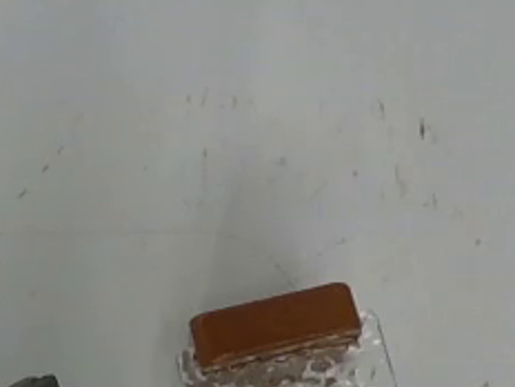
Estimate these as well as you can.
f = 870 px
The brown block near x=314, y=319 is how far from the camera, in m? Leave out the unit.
0.316
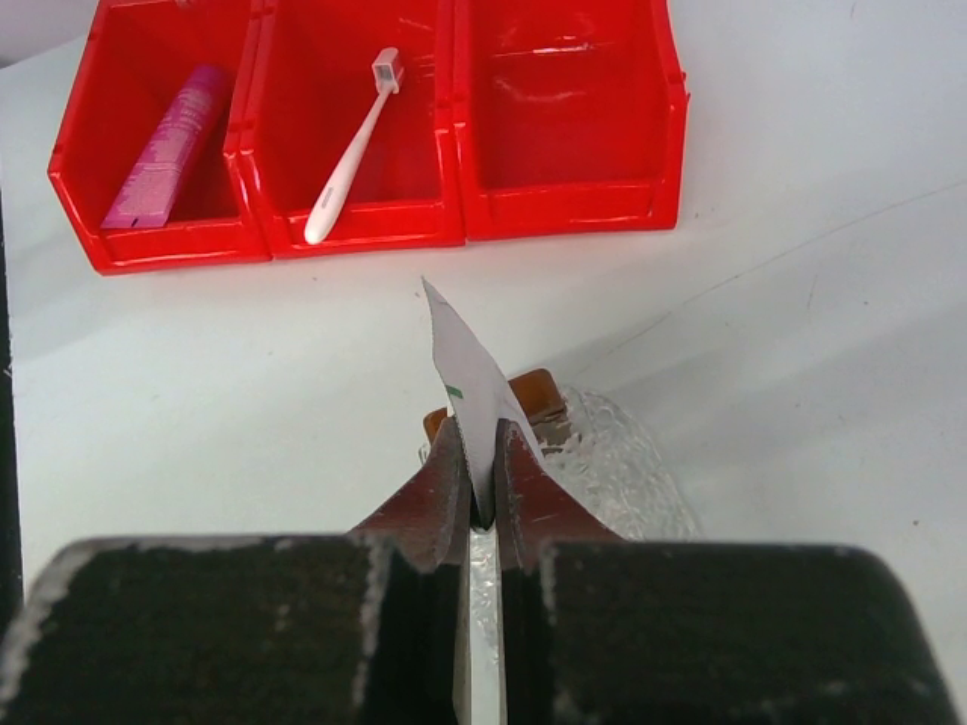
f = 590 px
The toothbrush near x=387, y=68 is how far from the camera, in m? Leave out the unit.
0.405
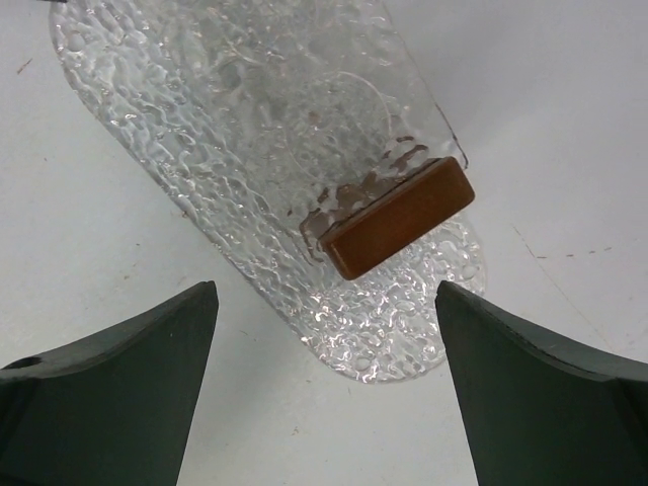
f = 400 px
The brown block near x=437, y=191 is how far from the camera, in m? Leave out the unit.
0.145
